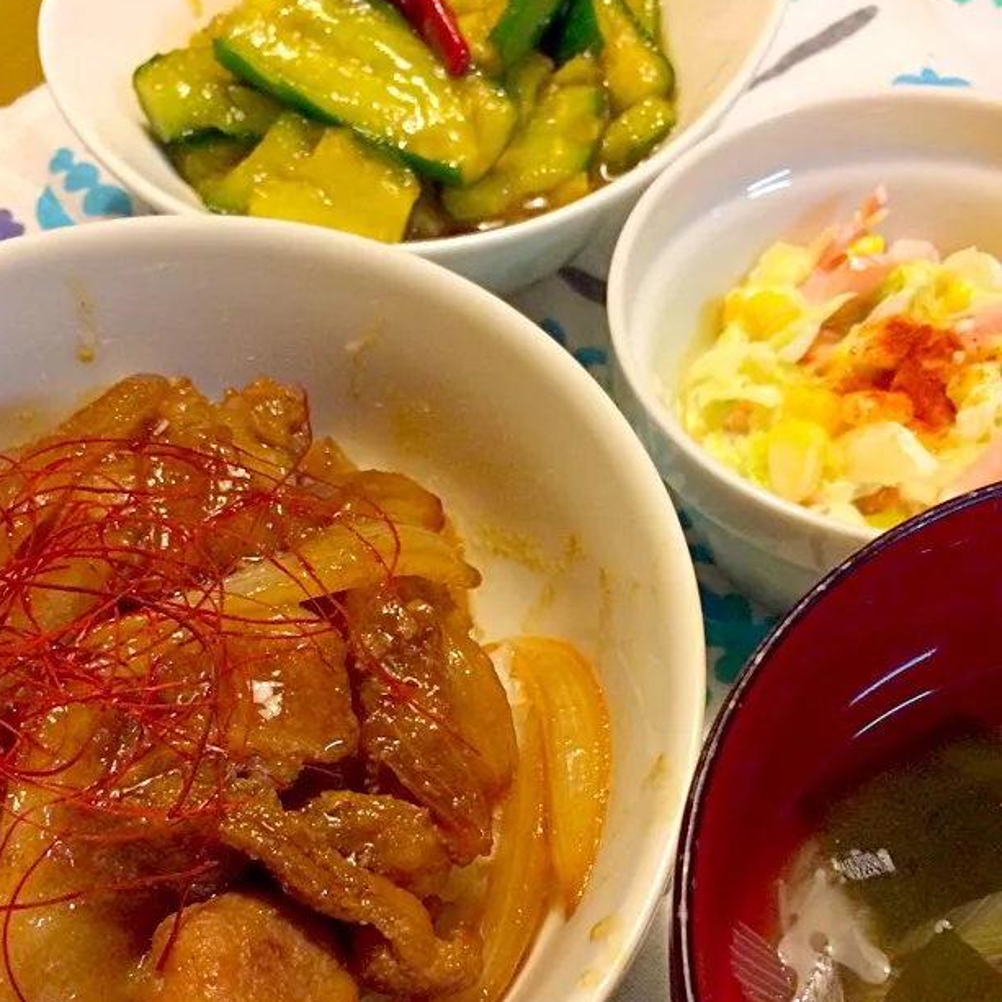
Query: Could you tell me the width of the cucumber slice at [362, 71]?
Result: The true width of the cucumber slice at [362, 71] is 0.023 meters.
Query: please estimate depth for the cucumber salad
Result: The cucumber salad sits 0.325 meters from the camera.
Query: How far is the cucumber slice at [362, 71] from the cucumber salad at [417, 69]?
Result: The vector from the cucumber slice at [362, 71] to the cucumber salad at [417, 69] has a length of 0.010 meters.
Query: What size is the cucumber slice at [362, 71] along its longest edge?
Result: In real life, the cucumber slice at [362, 71] is about 0.054 meters long.
